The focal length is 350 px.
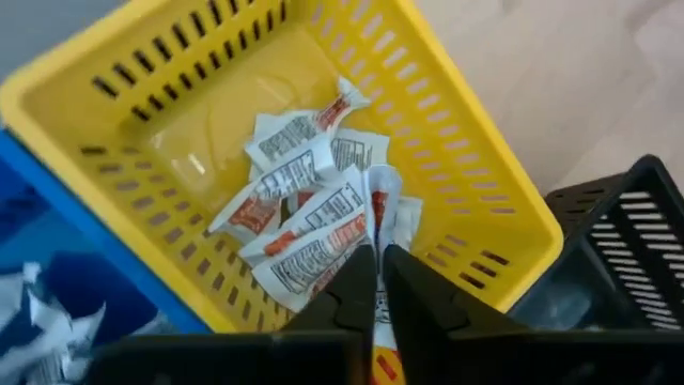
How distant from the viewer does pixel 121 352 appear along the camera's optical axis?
0.035m

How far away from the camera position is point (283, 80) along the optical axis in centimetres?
15.2

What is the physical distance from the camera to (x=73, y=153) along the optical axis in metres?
0.092

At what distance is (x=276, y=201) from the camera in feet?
0.461

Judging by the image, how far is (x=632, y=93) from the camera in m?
0.209

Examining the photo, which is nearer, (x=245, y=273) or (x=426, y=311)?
(x=426, y=311)

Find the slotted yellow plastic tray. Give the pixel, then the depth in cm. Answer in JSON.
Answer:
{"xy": [486, 193], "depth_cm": 14.3}

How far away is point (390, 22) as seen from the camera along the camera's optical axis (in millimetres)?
119

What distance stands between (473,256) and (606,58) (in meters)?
0.155

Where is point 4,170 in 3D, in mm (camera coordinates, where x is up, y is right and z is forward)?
(8, -103, 104)

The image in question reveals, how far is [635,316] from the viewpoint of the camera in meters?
0.211

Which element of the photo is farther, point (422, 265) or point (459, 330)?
point (422, 265)

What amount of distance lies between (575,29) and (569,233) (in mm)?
133

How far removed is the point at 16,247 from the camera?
13.1cm

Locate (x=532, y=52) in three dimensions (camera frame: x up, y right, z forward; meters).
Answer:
(0.079, 0.104, 0.190)

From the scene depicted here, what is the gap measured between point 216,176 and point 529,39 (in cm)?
18.0
